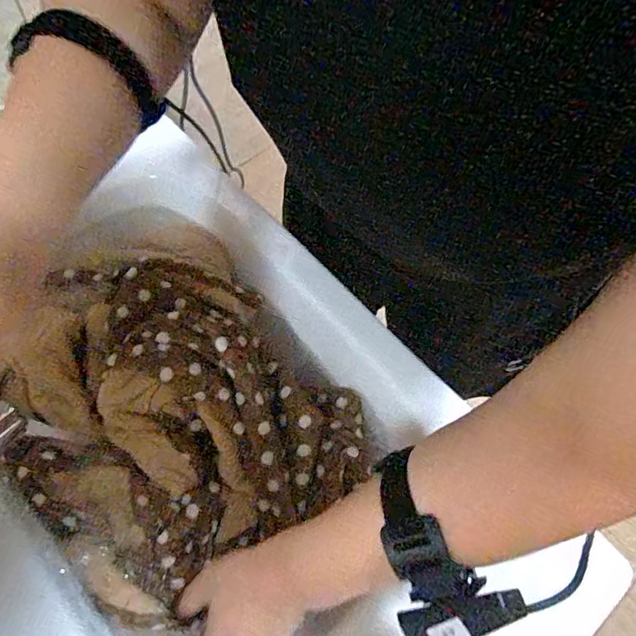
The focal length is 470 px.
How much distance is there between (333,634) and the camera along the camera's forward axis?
0.370 meters

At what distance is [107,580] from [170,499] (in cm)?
9.0

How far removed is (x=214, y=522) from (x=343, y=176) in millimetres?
369

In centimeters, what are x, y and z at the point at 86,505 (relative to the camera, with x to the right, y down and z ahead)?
(-22.5, 18.3, 43.1)

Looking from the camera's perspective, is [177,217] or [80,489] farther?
[177,217]

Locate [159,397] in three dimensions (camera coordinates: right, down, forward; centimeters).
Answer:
(-14.9, 7.6, 43.1)

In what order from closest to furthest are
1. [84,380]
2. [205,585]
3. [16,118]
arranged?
[16,118], [205,585], [84,380]

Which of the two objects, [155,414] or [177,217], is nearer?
[155,414]

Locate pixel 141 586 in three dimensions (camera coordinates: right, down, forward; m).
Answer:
(-0.159, 0.244, 0.399)

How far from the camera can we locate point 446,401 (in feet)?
1.553

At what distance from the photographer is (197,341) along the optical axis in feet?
1.414

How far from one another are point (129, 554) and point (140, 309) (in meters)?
0.234

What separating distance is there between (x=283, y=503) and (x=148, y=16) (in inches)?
15.90

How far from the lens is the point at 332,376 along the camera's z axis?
519 millimetres

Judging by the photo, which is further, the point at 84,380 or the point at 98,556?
the point at 84,380

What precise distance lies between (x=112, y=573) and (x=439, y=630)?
11.64 inches

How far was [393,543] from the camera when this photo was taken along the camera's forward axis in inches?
10.80

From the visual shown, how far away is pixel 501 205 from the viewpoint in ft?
1.530

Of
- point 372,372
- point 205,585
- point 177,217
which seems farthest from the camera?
point 177,217

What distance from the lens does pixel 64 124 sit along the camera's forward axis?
1.002ft

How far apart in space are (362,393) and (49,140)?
36.0 centimetres

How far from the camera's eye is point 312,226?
54.7cm

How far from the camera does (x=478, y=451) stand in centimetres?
28.4
